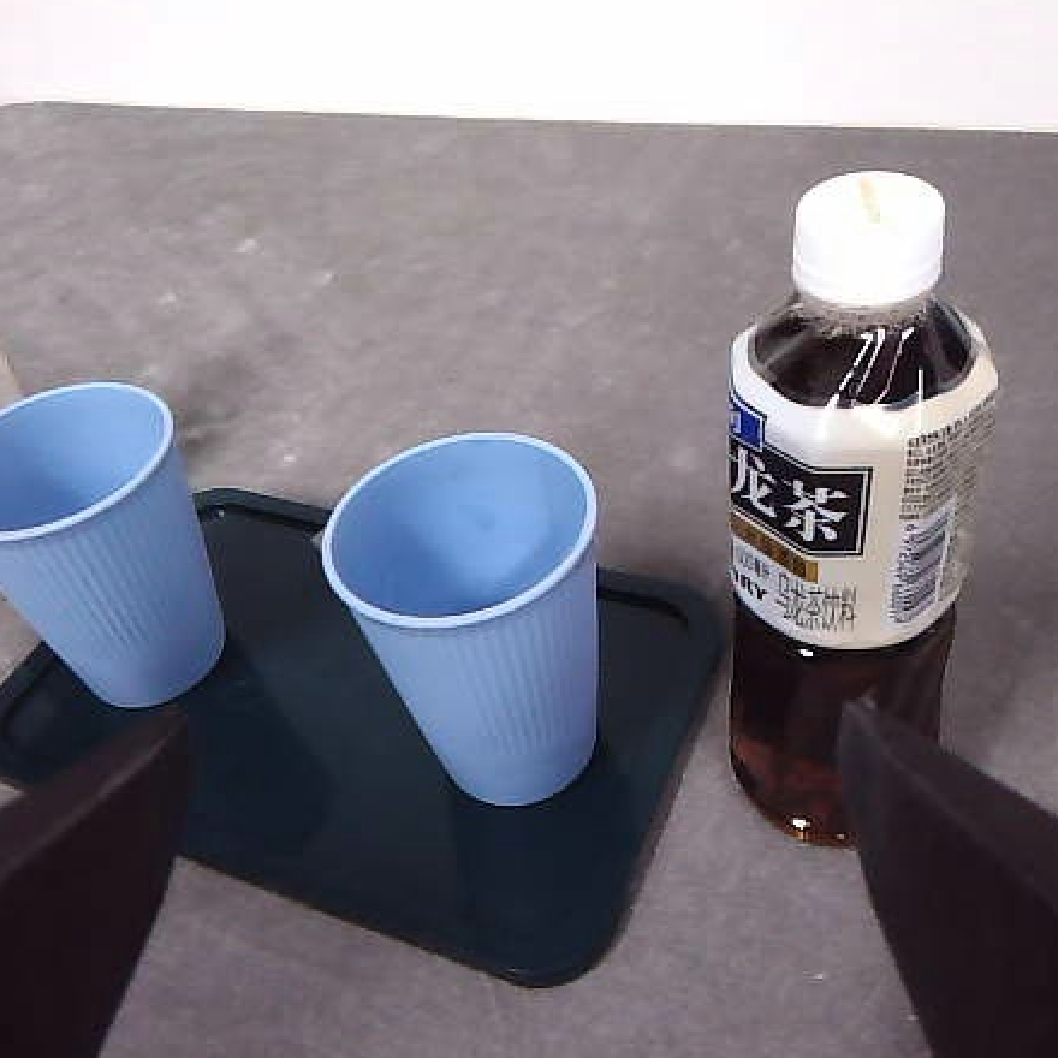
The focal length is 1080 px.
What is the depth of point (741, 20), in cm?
68.0
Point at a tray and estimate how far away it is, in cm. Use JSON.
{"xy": [321, 797], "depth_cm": 38.0}
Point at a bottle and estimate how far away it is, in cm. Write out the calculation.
Pixel: (866, 378)
Opposite edges: (732, 505), (975, 511)
Apparent size = sqrt((975 - 732)**2 + (511 - 505)**2) = 243 px
True size ~ 5.6 cm
Depth = focal length * true size / apparent size = 1080 * 5.6 / 243 = 24.9 cm
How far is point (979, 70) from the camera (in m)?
0.646
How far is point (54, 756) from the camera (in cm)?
41.2
